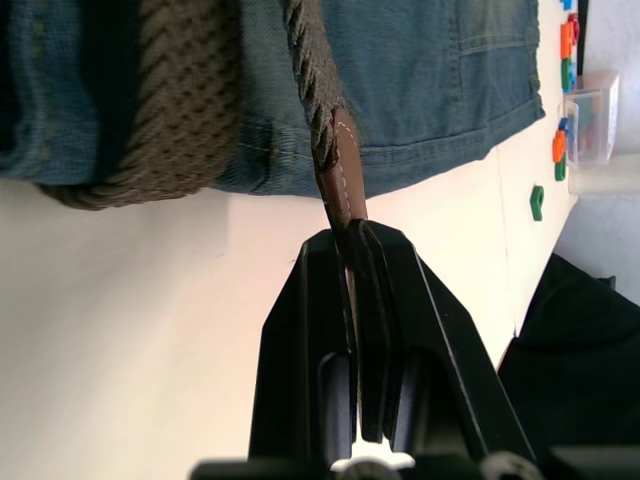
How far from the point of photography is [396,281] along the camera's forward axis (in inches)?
2.69

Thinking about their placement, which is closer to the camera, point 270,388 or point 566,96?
point 270,388

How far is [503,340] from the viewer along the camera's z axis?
1.461 ft

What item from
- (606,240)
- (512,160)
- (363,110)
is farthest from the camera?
(606,240)

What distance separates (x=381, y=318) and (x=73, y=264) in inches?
3.45

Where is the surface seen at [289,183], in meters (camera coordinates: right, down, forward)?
(-0.012, -0.021, 0.153)

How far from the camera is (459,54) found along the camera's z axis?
28.2cm

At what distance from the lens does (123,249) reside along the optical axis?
114 millimetres

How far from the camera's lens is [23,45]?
0.089m

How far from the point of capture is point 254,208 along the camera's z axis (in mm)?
151

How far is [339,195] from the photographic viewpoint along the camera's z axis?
8.5 centimetres

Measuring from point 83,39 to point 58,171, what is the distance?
3.3cm

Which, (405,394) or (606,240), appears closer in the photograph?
(405,394)

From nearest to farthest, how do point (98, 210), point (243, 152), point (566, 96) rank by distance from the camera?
point (98, 210) → point (243, 152) → point (566, 96)

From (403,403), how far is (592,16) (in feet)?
2.583

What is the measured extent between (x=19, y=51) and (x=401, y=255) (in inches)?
3.80

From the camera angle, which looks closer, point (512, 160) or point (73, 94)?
point (73, 94)

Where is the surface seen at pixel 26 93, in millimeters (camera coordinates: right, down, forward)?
(-67, -33, 89)

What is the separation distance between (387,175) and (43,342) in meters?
0.172

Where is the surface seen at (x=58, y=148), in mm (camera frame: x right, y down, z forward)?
(-64, -22, 95)

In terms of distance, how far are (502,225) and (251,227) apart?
1.119 feet

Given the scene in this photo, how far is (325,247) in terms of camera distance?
0.262ft

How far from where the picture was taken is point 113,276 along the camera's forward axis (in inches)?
4.48
